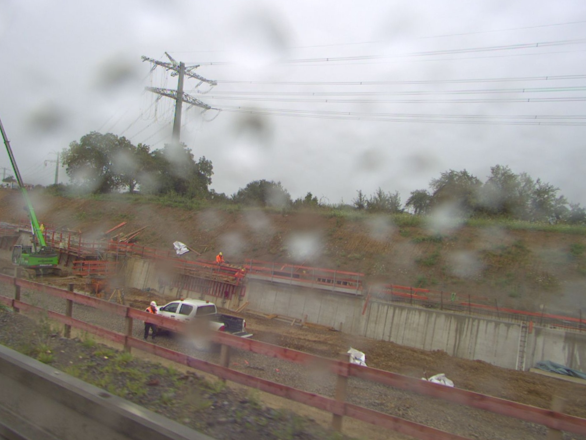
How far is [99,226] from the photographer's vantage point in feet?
179

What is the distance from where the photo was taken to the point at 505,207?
44.8m

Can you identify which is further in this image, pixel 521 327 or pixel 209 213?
pixel 209 213

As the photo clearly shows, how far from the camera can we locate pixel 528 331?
25.0 metres

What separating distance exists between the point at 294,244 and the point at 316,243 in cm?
204

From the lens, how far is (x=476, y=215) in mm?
44628

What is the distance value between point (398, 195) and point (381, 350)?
106ft

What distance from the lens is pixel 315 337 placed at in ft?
78.3

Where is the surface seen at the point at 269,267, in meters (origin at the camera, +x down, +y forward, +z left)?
(3.95, 36.91, 2.03)

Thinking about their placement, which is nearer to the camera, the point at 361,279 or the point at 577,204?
the point at 361,279

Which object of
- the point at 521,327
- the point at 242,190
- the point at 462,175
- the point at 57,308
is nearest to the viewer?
the point at 57,308

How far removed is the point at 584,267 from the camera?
29372 mm

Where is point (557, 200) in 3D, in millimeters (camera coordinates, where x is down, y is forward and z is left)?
(-1866, 47295, -27196)

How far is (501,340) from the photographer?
2551 cm

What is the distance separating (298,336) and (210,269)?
45.9ft

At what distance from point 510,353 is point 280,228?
23460mm

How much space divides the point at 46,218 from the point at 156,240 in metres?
27.1

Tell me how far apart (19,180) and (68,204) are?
2961cm

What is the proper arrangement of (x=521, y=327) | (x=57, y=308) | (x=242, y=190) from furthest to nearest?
(x=242, y=190)
(x=521, y=327)
(x=57, y=308)

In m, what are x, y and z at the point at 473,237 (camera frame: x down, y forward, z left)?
(1.35, 34.64, -13.85)

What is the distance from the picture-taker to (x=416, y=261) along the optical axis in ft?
110

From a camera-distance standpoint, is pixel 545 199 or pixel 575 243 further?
pixel 545 199

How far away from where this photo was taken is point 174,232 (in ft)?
158
